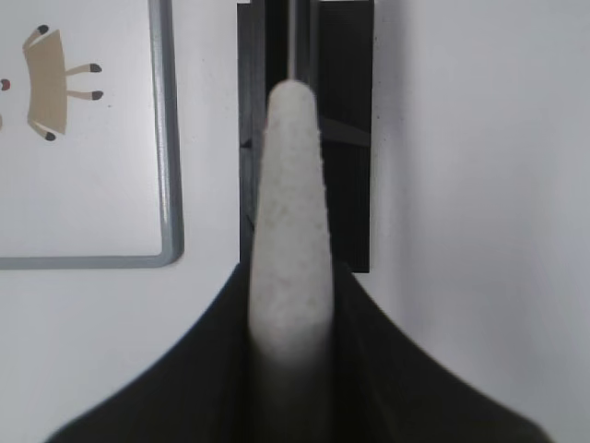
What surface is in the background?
A plain whitish surface.
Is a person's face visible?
No
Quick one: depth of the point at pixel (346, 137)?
Looks like 20.6cm.
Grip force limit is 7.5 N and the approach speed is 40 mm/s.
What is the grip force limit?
7.5 N
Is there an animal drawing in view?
Yes, at the upper left.
